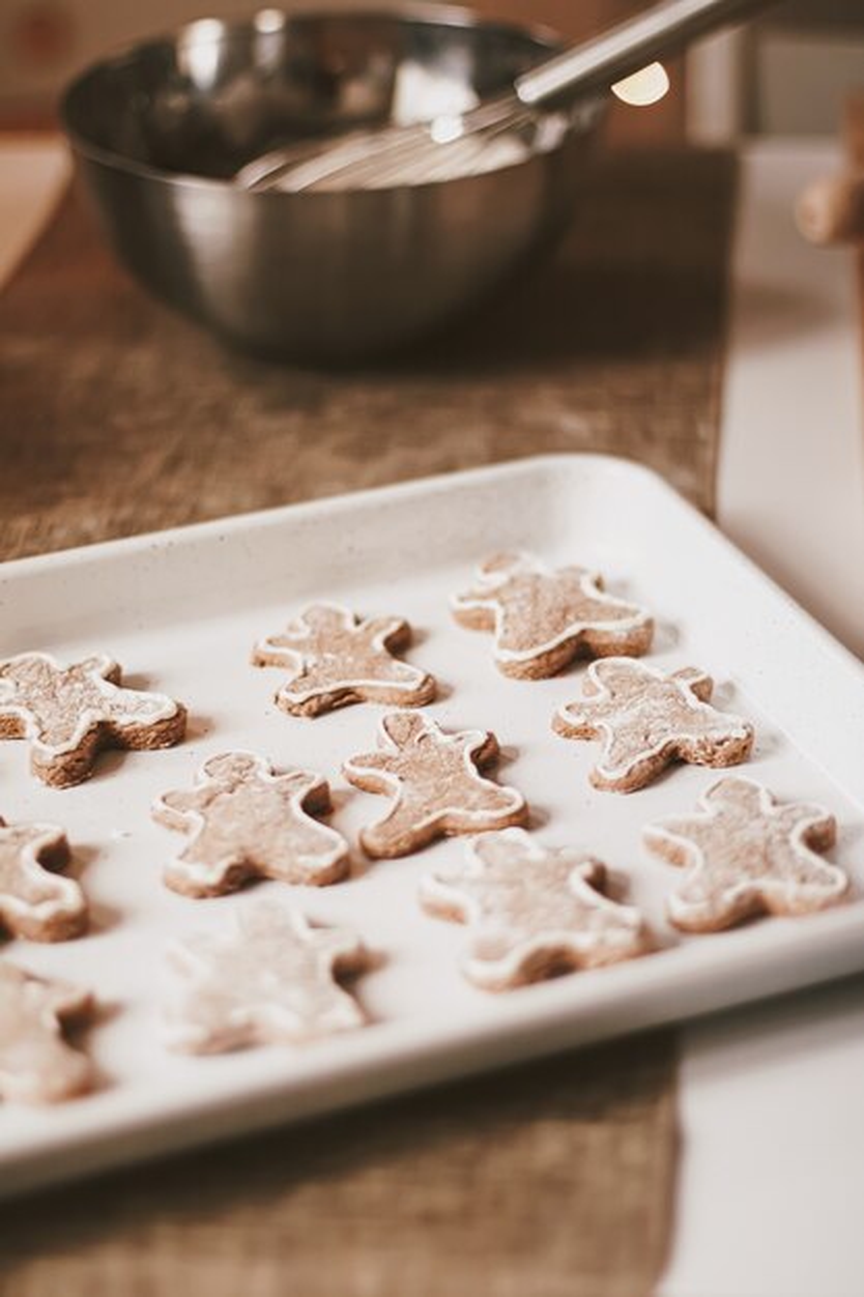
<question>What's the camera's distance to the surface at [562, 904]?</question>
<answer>72.9 cm</answer>
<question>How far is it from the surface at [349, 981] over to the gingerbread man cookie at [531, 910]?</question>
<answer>5.7 cm</answer>
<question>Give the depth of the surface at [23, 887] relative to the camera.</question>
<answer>74.6 cm</answer>
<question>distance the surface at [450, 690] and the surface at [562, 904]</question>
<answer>16.2 cm</answer>
